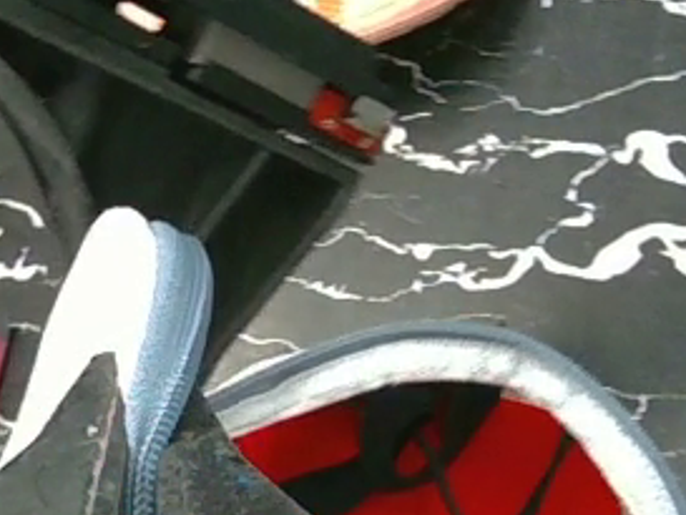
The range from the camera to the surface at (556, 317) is 406 mm.
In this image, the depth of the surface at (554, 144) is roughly 440 mm.
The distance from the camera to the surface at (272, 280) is 243 mm.
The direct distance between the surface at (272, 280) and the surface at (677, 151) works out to 233 mm.
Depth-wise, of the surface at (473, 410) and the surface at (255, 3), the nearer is the surface at (255, 3).
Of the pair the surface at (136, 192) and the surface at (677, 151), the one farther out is the surface at (677, 151).
